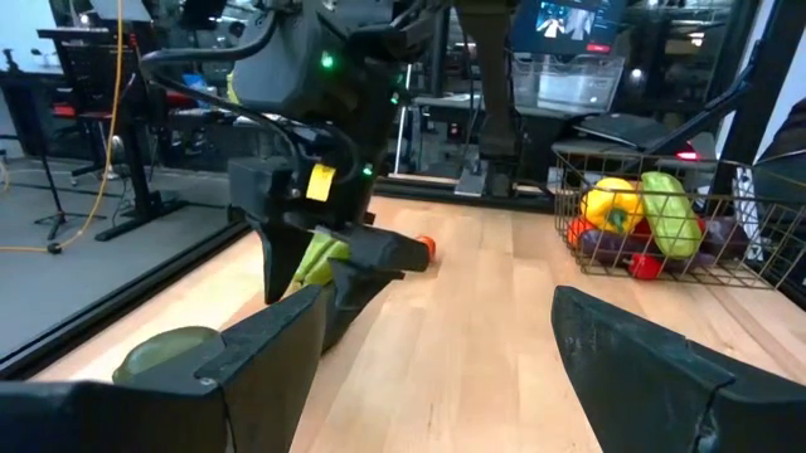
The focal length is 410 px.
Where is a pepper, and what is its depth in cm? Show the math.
Pixel: (611, 208)
Opposite edges: (594, 187), (633, 226)
Size in pixels = √((633 - 594)² + (226 - 187)²) = 55 px
Physical size ≈ 7.5 cm
Depth = focal length × physical size / size in pixels = 410 × 7.5 / 55 = 55.9 cm
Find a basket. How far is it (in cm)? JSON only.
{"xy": [748, 246], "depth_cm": 53.5}
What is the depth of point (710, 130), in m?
0.642
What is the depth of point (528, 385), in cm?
34.0
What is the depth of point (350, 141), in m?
0.276
